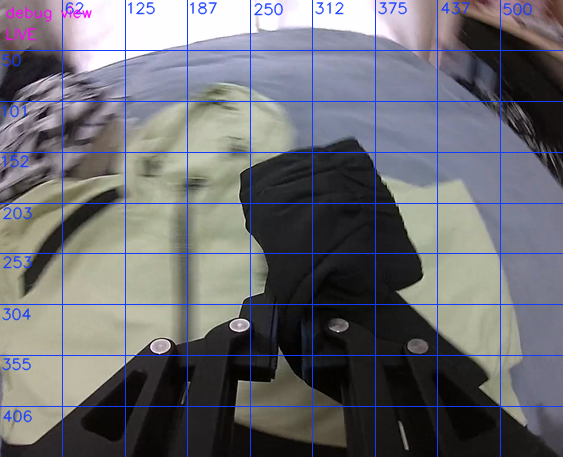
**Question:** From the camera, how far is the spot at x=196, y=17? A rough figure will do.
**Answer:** 98 cm

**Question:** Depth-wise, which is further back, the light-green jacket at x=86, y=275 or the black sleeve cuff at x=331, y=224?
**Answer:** the light-green jacket

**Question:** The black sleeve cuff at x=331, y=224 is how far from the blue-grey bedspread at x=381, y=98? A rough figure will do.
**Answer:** 46 cm

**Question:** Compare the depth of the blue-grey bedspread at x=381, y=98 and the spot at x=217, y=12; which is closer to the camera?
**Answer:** the blue-grey bedspread at x=381, y=98

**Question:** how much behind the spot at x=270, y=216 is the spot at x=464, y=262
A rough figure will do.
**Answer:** 10 cm

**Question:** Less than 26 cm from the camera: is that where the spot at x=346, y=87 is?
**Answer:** no

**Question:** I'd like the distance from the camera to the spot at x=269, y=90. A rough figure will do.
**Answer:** 48 cm

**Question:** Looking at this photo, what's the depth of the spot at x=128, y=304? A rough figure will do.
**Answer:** 21 cm

